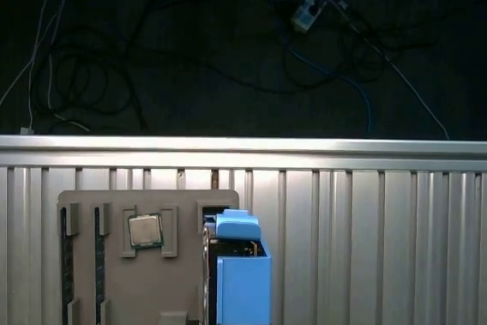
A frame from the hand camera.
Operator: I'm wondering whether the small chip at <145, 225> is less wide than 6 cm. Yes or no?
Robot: yes
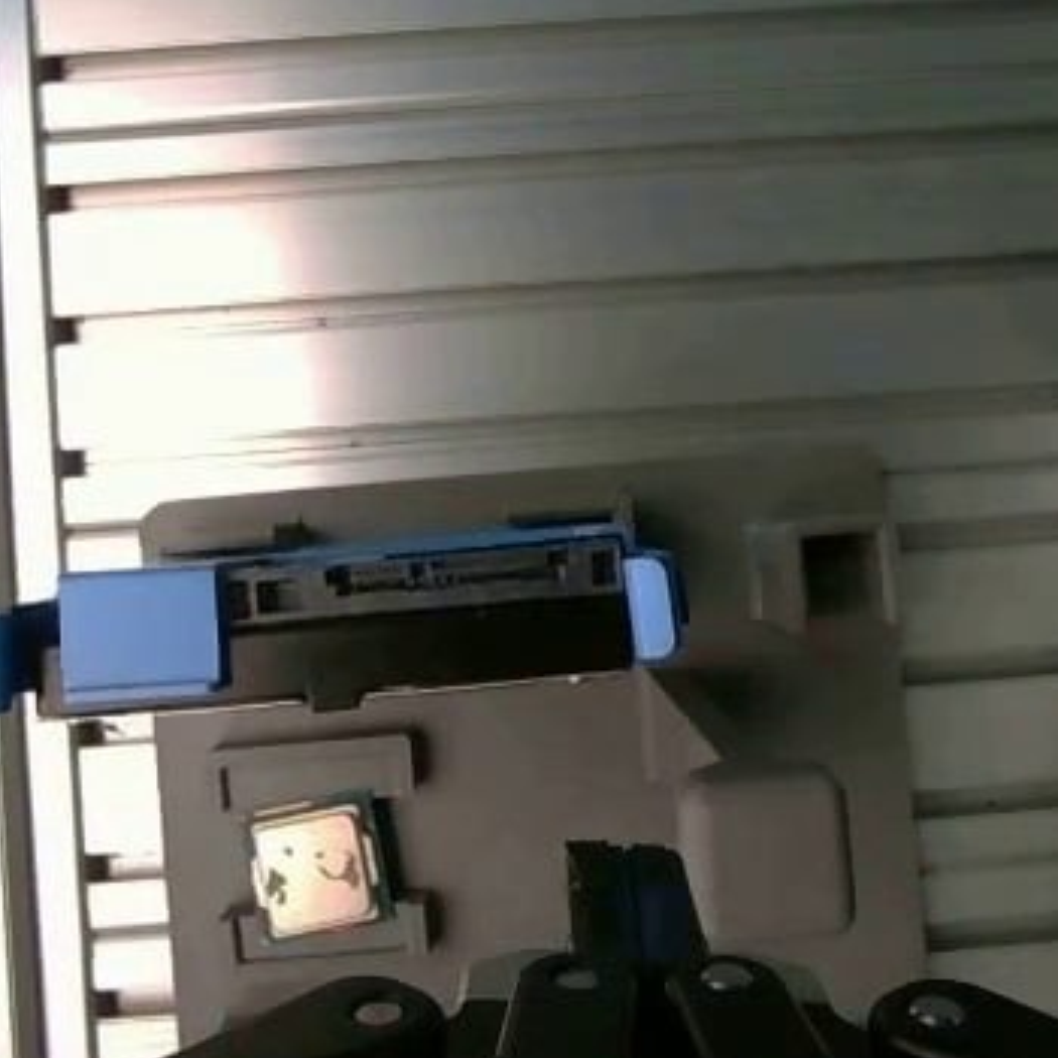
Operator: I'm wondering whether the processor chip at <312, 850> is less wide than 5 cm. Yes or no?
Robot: yes
